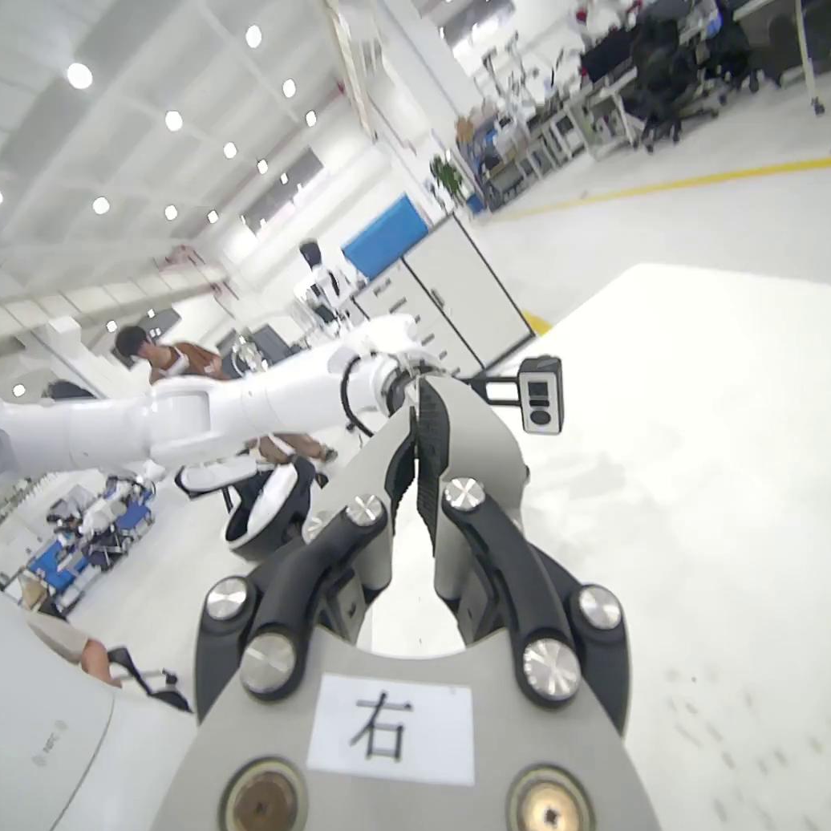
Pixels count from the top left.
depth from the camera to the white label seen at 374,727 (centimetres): 5.2
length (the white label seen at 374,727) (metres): 0.023
